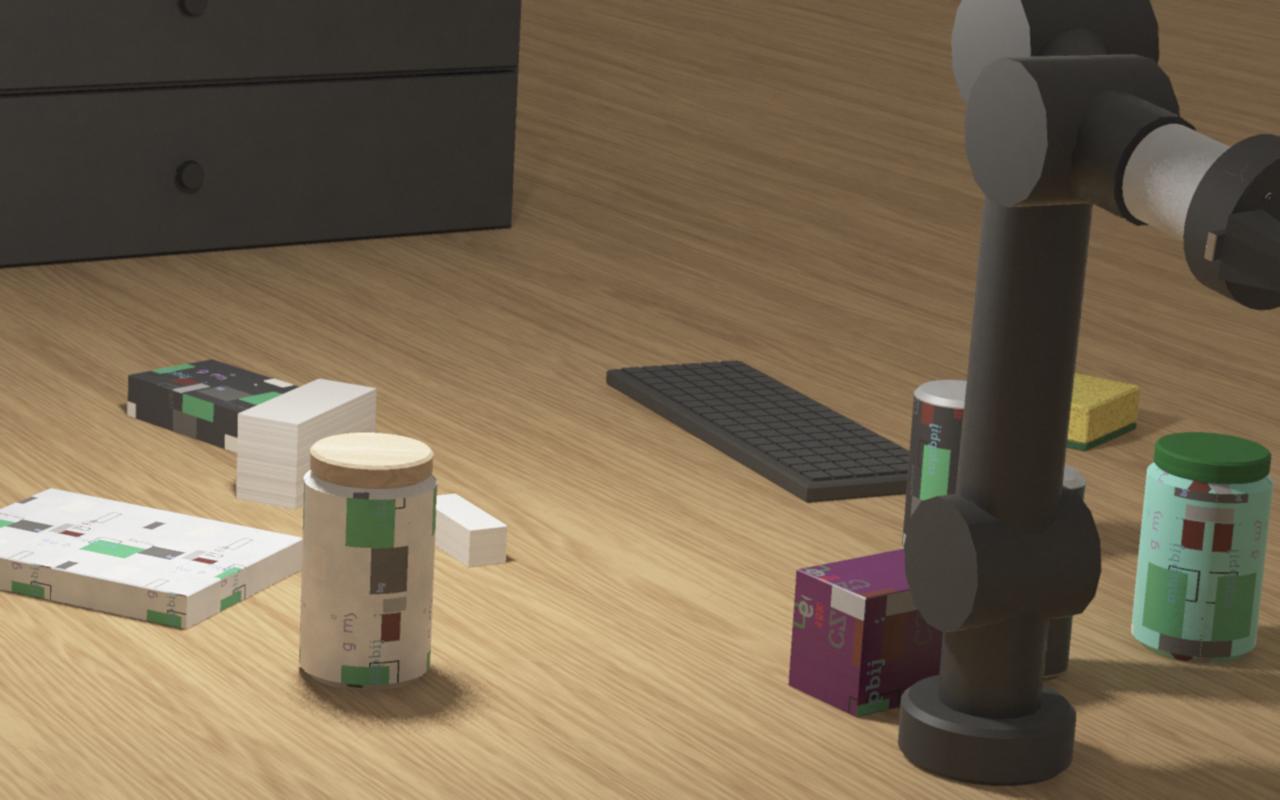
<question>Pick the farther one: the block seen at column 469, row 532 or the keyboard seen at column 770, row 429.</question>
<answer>The keyboard.</answer>
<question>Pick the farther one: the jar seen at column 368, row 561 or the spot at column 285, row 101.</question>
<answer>The spot at column 285, row 101.</answer>
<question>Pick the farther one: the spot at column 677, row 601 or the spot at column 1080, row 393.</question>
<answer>The spot at column 1080, row 393.</answer>
